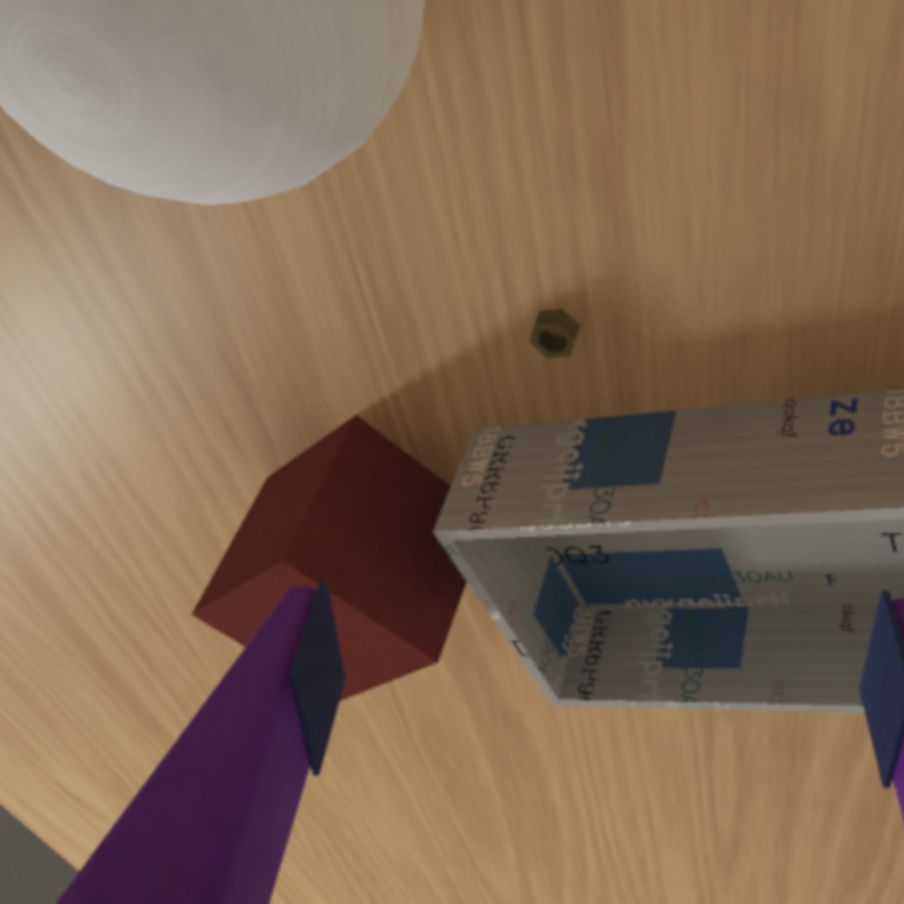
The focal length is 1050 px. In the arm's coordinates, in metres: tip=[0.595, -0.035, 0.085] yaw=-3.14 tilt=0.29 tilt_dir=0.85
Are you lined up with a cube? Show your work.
Cube: pixel (353, 541)
Where the gripper would land: (723, 139)
Offset right in the image ≈ -0.077 m
Offset up in the image ≈ -0.101 m
Image right, in the arm's axes = (cos(yaw), sin(yaw)) = (cos(-3.14), sin(-3.14)) = (-1.000, -0.002)
Image up, in the arm's axes = (-sin(yaw), cos(yaw)) = (0.002, -1.000)
Move = offset right × image right + offset up × image up = -0.077 × (-1.000, -0.002) + (-0.101) × (0.002, -1.000) = (0.077, 0.101) m
Goal = tip + move = (0.595, -0.035) + (0.077, 0.101) = (0.672, 0.066) m
Distance to move = √(0.077² + 0.101²) = 0.127 m
Lined up (within 0.02 m)? 0.127 ≥ 0.02, so no
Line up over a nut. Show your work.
Nut: pixel (552, 341)
Where the gripper would land: (723, 139)
Offset right in the image ≈ -0.033 m
Offset up in the image ≈ -0.054 m
Image right, in the arm's axes = (cos(yaw), sin(yaw)) = (cos(-3.14), sin(-3.14)) = (-1.000, -0.002)
Image up, in the arm's axes = (-sin(yaw), cos(yaw)) = (0.002, -1.000)
Move = offset right × image right + offset up × image up = -0.033 × (-1.000, -0.002) + (-0.054) × (0.002, -1.000) = (0.033, 0.054) m
Goal = tip + move = (0.595, -0.035) + (0.033, 0.054) = (0.628, 0.019) m
Distance to move = √(0.033² + 0.054²) = 0.063 m
Lined up already (within 0.02 m)? 0.063 ≥ 0.02, so no
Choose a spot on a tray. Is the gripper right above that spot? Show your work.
Tray: pixel (750, 581)
Where the gripper would land: (723, 139)
Offset right in the image ≈ 0.021 m
Offset up in the image ≈ -0.129 m
Image right, in the arm's axes = (cos(yaw), sin(yaw)) = (cos(-3.14), sin(-3.14)) = (-1.000, -0.002)
Image up, in the arm's axes = (-sin(yaw), cos(yaw)) = (0.002, -1.000)
Move = offset right × image right + offset up × image up = 0.021 × (-1.000, -0.002) + (-0.129) × (0.002, -1.000) = (-0.021, 0.129) m
Goal = tip + move = (0.595, -0.035) + (-0.021, 0.129) = (0.574, 0.094) m
Distance to move = √((-0.021)² + 0.129²) = 0.131 m
Lined up (within 0.02 m)? 0.131 ≥ 0.02, so no
